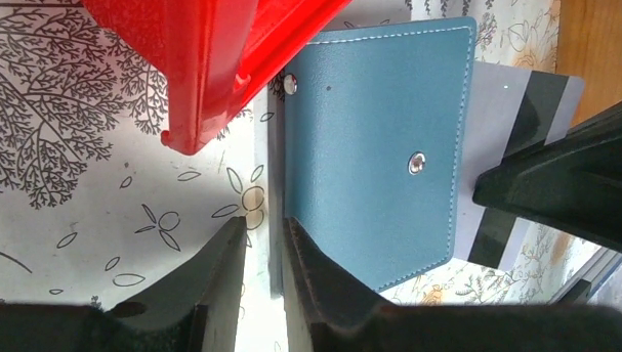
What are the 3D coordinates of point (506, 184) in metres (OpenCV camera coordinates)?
(0.077, 0.003, 0.182)

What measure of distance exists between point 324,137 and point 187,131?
0.07 meters

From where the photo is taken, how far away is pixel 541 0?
26.0cm

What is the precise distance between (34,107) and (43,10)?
0.02 m

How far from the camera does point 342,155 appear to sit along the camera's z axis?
148 millimetres

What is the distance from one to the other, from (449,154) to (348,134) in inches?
2.03

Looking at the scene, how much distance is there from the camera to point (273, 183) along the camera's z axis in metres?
0.16

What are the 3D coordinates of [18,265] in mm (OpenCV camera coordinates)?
(-74, 23, 104)

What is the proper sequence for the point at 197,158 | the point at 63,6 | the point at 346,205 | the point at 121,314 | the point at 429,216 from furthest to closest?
the point at 429,216 > the point at 346,205 > the point at 197,158 > the point at 63,6 > the point at 121,314

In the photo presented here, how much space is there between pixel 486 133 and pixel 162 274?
134 mm

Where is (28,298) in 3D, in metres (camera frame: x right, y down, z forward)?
(-0.074, 0.032, 0.108)

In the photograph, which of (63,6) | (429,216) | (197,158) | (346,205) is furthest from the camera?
(429,216)

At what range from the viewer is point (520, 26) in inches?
9.87

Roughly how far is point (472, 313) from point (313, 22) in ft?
0.28

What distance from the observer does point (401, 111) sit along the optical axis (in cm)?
15.7

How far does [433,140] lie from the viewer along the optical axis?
170 millimetres

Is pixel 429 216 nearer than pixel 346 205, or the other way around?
pixel 346 205

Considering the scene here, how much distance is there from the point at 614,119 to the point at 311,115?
116 millimetres

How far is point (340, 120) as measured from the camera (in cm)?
14.3

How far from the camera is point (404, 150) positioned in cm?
16.4

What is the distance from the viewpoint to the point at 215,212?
0.14 metres

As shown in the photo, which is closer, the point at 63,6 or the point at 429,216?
the point at 63,6

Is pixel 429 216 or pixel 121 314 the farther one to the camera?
pixel 429 216
